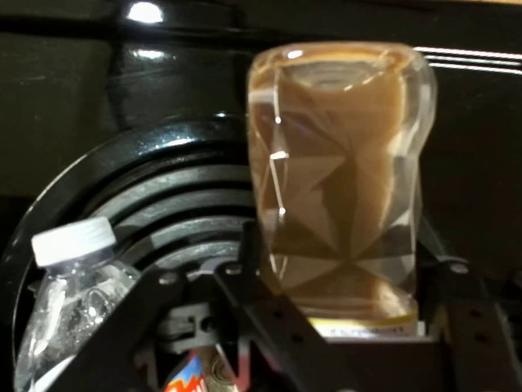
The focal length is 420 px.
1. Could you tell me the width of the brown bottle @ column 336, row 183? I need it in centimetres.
5.8 cm
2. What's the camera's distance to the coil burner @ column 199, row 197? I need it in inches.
7.8 in
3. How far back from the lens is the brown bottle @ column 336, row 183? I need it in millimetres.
142 mm
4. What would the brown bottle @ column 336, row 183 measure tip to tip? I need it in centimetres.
9.6 cm
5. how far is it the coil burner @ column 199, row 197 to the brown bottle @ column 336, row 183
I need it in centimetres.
7.7 cm
